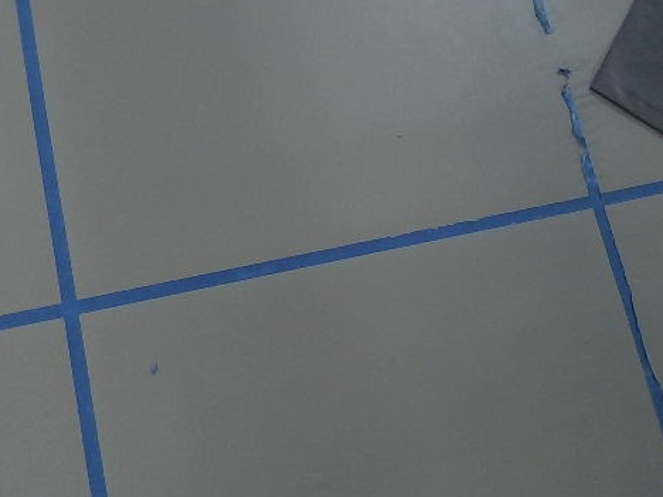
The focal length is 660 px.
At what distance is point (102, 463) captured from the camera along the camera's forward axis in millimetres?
439

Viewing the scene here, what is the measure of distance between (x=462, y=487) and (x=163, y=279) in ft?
0.842

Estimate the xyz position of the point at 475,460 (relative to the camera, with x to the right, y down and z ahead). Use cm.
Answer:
(10.2, 15.1, 47.2)

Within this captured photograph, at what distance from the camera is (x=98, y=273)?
461 millimetres

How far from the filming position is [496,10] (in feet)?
1.775

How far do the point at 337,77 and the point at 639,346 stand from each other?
0.310 meters

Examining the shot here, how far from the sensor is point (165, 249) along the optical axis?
0.470 m

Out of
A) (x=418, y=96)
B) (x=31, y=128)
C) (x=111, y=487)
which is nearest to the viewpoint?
(x=111, y=487)

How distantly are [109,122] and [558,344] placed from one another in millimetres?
371

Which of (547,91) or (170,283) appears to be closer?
(170,283)

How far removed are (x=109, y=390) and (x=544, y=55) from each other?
0.422 metres

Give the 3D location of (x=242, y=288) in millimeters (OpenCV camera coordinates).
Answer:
(-64, 28, 472)

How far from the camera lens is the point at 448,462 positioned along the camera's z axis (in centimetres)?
46.9

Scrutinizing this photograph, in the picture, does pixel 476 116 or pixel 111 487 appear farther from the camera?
pixel 476 116

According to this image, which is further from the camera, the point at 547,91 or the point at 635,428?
the point at 547,91

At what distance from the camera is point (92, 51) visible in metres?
0.489

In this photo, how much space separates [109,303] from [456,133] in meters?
0.289

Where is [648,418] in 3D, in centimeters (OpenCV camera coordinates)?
(23.5, 12.6, 49.4)

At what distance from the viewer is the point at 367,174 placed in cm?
50.0

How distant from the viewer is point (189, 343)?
0.460m

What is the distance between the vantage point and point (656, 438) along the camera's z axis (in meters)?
0.492

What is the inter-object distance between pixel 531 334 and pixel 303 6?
309mm

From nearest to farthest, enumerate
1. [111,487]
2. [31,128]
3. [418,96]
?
[111,487]
[31,128]
[418,96]
